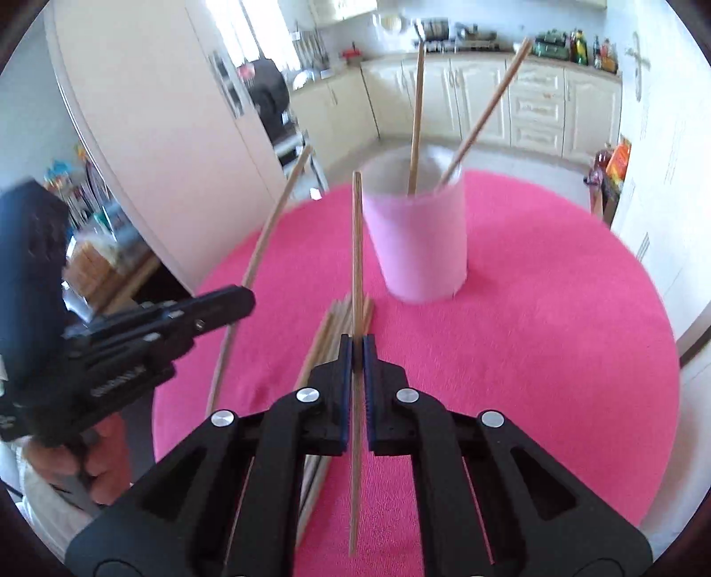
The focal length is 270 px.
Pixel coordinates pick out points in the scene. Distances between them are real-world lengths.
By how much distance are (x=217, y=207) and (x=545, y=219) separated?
0.495 metres

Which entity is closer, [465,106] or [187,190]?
[187,190]

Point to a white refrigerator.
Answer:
(147,111)

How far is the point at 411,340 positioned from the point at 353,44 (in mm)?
3069

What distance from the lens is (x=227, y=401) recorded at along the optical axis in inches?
8.22

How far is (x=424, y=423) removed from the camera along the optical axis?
6.5 centimetres

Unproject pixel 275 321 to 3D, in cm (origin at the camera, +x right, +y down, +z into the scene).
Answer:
(-8.1, 4.7, 26.1)

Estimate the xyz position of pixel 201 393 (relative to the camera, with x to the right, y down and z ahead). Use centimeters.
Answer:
(-15.5, 11.9, 22.0)

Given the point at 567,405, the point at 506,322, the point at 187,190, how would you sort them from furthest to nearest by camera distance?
the point at 187,190 → the point at 506,322 → the point at 567,405

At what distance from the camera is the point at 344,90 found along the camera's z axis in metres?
1.828

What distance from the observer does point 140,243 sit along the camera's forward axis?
437mm

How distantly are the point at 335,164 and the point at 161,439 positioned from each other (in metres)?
2.122

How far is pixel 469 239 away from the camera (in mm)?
267

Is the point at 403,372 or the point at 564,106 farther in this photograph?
the point at 564,106

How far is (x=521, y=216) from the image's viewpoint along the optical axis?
0.878 ft

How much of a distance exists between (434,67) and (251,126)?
1.794 meters

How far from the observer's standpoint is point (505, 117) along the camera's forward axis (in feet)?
4.873

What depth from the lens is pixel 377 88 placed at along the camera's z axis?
75.59 inches
